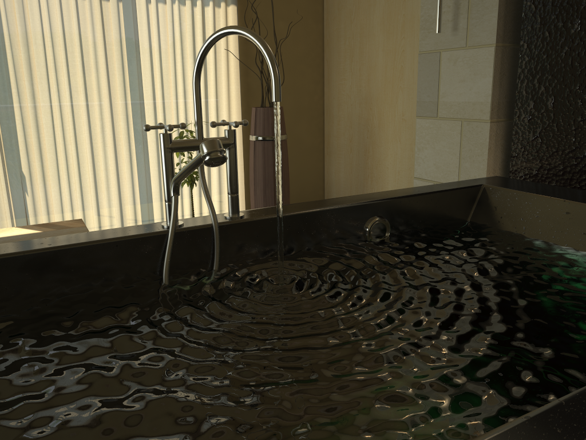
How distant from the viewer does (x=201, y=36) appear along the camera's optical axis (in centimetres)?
332

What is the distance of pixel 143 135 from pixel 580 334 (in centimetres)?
286

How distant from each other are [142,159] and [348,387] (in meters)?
2.82

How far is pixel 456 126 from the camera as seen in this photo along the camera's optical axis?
91.6 inches

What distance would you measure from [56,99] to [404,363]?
282 cm

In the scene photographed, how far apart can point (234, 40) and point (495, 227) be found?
242 centimetres

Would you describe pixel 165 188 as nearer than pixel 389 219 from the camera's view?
Yes

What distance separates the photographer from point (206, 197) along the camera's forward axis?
125 cm

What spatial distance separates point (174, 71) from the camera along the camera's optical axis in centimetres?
328

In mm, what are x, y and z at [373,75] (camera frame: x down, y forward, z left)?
(-892, 3324, -527)

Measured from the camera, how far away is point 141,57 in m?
3.16

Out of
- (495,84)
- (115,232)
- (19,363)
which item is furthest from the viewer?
(495,84)

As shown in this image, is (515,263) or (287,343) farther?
(515,263)

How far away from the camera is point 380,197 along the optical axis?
152 cm

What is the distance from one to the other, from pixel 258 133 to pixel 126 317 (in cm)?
198

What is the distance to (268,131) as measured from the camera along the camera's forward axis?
9.37 feet

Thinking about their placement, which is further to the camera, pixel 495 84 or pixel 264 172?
pixel 264 172

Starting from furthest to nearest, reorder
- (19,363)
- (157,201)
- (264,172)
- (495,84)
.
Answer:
(157,201) → (264,172) → (495,84) → (19,363)

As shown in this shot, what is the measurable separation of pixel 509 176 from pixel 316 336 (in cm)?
170

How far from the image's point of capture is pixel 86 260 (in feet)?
3.71

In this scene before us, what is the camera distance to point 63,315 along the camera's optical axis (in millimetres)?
1025

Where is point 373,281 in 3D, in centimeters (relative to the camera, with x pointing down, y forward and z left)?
(16, 118, -19)

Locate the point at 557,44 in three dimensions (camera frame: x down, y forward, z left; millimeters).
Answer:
(-617, 1874, -975)
